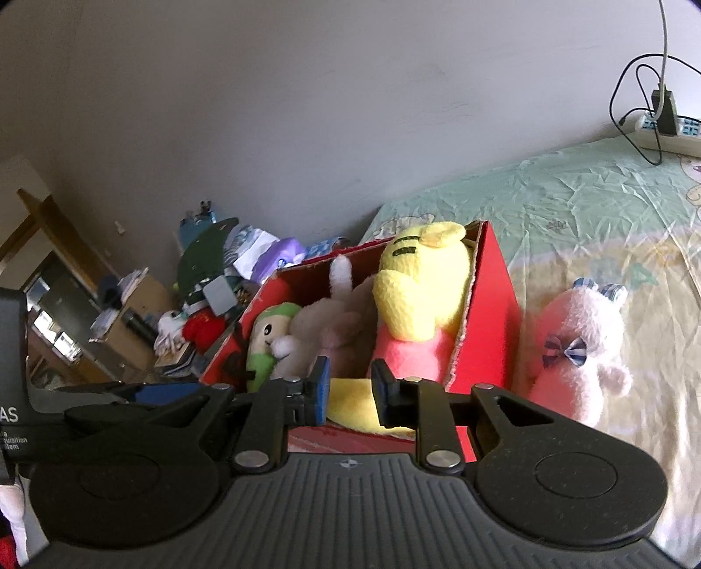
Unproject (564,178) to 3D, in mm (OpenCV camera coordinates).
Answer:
(337, -169, 419)

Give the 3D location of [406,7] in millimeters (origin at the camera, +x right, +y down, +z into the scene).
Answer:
(95, -481, 408)

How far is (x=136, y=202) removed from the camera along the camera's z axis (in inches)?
46.93

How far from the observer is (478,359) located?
7.79 inches

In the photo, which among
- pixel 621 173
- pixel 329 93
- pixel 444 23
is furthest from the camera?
pixel 329 93

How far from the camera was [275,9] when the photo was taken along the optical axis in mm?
473

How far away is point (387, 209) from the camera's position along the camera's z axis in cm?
70.2

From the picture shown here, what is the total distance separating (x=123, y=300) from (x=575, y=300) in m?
1.325

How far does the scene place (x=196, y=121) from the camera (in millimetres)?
763

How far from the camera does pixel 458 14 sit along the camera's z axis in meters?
0.386

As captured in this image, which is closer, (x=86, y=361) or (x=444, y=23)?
(x=444, y=23)

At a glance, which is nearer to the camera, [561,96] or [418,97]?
[561,96]

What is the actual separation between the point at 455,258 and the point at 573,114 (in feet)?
1.568

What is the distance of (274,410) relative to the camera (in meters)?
0.075

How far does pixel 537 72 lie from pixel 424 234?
1.518 feet

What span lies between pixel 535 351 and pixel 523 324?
0.042m

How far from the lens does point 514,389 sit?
0.848 ft

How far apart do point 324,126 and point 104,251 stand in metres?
2.030

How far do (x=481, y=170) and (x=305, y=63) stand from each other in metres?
0.420

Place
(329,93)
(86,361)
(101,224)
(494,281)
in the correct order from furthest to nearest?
(86,361) → (101,224) → (329,93) → (494,281)

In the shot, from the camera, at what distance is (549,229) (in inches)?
14.65

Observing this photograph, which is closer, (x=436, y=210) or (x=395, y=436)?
(x=395, y=436)

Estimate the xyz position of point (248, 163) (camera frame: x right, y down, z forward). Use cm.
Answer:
(-27.6, -32.9, 81.1)
